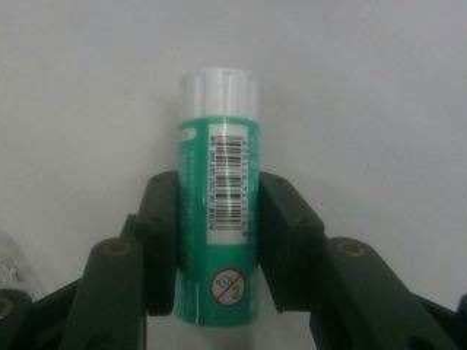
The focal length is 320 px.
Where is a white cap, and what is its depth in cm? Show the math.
Position in the image: (216, 89)
Edges: (179, 95), (257, 93)
Apparent size = √((257 - 179)² + (95 - 93)²) = 78 px
True size ≈ 2.0 cm
Distance from the camera = focal length · true size / apparent size = 320 · 2.0 / 78 = 8.2 cm
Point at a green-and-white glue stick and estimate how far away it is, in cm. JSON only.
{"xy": [216, 301], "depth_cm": 7.3}
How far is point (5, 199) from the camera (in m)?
0.116
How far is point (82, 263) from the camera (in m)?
0.114
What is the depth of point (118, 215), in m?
0.115
